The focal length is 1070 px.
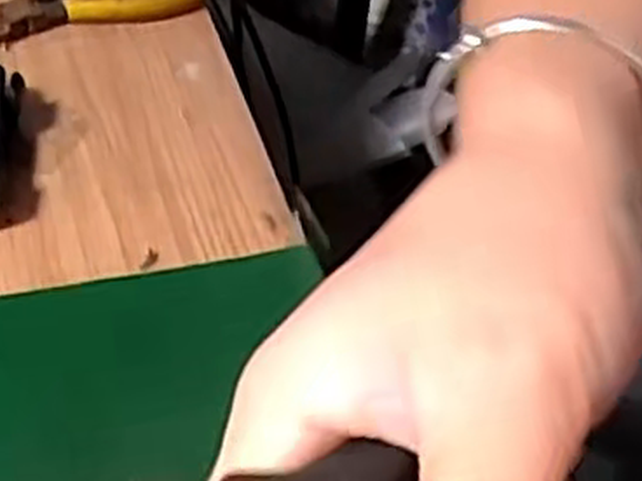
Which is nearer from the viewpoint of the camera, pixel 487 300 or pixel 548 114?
pixel 487 300

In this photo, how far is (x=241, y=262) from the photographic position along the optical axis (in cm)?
38.4

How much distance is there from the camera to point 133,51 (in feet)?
1.524

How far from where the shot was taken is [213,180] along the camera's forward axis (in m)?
0.409

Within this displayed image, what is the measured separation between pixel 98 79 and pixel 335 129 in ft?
1.477

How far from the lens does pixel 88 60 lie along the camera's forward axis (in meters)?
0.458

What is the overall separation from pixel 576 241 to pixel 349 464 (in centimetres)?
5.3

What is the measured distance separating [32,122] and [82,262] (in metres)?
0.083

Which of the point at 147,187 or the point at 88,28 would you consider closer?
the point at 147,187

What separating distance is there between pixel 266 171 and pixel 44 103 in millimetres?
97

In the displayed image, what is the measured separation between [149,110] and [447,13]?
1.070 meters

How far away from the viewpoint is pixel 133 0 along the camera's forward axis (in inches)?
18.42

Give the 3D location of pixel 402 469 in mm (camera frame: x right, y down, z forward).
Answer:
(13, 37, 180)

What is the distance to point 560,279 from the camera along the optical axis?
18.1cm

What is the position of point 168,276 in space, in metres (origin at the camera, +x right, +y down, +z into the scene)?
(-0.054, 0.013, 0.376)

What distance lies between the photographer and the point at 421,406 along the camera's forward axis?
0.574 feet

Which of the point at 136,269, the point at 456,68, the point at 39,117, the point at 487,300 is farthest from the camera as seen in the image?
the point at 39,117

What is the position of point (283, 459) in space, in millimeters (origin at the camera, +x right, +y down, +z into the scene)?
(-7, 36, 179)

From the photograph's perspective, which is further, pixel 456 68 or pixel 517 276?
pixel 456 68

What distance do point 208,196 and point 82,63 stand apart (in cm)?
10.1

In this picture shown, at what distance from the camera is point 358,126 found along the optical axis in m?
0.892

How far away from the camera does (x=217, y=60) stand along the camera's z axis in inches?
18.05

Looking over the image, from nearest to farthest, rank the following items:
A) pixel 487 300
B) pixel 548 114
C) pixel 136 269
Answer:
pixel 487 300, pixel 548 114, pixel 136 269
